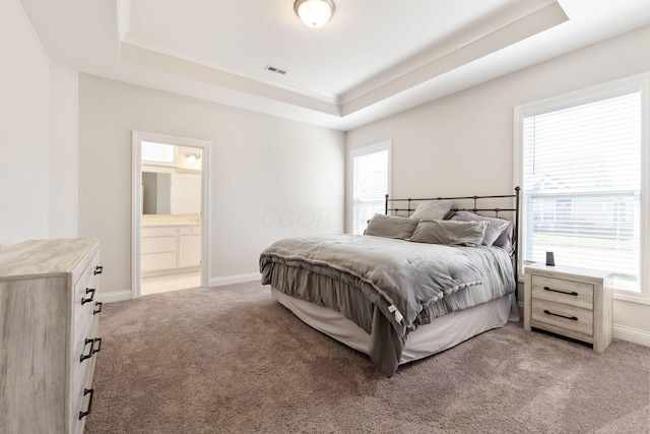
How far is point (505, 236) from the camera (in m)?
3.016
